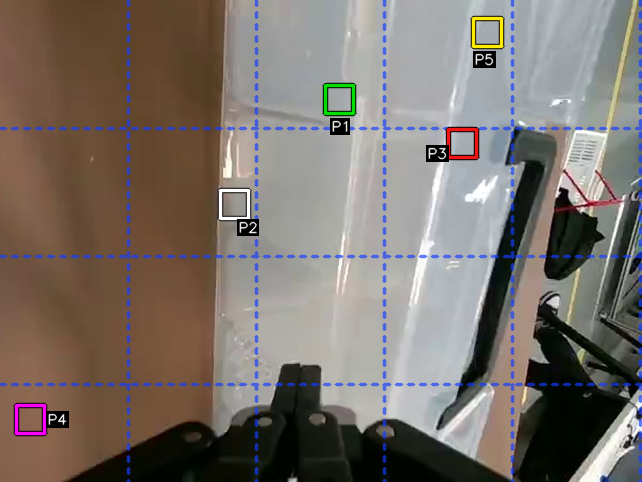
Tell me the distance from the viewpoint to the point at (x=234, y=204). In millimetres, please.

Estimated at 220 millimeters.

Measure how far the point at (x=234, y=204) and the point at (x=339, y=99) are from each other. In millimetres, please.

They're about 83 millimeters apart.

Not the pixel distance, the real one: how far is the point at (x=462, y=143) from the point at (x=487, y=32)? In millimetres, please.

Around 76 millimeters, point to point.

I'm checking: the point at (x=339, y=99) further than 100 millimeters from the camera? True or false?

True.

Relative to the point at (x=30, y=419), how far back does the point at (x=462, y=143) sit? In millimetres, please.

Roughly 107 millimeters farther from the camera.

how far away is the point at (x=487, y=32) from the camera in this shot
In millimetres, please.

279 millimeters or so.

